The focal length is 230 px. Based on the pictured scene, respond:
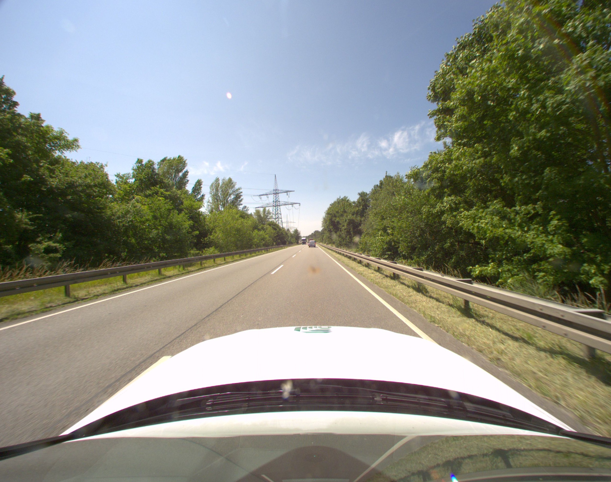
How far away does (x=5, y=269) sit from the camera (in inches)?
347

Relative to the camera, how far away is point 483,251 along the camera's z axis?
13426 mm

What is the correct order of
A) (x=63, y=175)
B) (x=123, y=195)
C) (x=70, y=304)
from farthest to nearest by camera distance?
(x=123, y=195) > (x=63, y=175) > (x=70, y=304)

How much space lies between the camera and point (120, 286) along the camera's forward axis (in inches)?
322

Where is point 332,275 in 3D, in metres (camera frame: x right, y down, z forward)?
(1.00, 1.56, 9.96)

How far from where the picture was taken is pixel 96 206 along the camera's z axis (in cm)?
1270

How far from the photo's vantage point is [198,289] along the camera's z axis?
7600 mm

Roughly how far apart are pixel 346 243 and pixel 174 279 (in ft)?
113

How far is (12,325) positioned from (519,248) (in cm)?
1312

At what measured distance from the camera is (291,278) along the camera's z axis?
948 centimetres

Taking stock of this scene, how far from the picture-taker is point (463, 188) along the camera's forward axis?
1119 cm

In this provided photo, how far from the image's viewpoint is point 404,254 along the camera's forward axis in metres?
17.1

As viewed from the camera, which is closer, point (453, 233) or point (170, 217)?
point (453, 233)

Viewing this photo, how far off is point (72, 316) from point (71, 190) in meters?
12.1

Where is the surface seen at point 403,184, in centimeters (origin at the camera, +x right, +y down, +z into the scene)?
(605, -355, 1481)

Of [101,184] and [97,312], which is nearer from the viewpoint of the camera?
[97,312]

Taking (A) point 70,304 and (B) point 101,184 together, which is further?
(B) point 101,184

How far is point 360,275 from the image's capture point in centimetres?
985

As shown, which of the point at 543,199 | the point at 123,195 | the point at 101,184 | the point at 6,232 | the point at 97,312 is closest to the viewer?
the point at 97,312

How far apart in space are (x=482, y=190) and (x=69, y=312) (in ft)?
44.6

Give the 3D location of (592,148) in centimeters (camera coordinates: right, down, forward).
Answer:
(705, -225, 569)

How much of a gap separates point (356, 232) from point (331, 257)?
1541cm

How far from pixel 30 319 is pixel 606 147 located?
14.4 m
